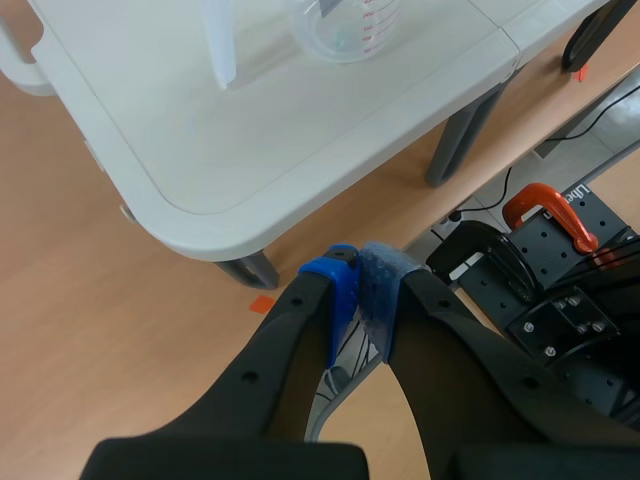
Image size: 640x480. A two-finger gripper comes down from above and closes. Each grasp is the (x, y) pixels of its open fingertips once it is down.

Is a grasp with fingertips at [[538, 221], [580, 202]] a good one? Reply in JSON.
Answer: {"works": true}

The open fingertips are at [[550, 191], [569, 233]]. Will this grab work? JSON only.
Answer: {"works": false, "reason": "finger_hits_object"}

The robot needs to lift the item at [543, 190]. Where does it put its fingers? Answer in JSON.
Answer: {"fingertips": [[547, 220], [573, 204]]}

